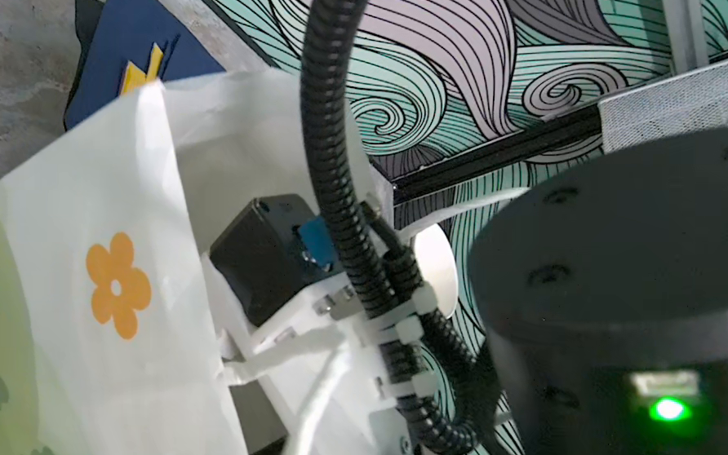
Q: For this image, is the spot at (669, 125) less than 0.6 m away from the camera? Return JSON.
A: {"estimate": false}
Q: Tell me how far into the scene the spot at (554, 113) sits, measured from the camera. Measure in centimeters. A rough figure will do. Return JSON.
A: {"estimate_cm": 92}
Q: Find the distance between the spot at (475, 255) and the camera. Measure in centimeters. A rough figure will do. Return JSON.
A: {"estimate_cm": 12}
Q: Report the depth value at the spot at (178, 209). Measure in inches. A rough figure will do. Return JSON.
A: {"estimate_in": 5}
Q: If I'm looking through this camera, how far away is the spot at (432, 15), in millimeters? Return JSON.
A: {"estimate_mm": 753}
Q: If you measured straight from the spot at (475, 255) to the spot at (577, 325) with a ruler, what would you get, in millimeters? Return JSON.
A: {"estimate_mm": 27}
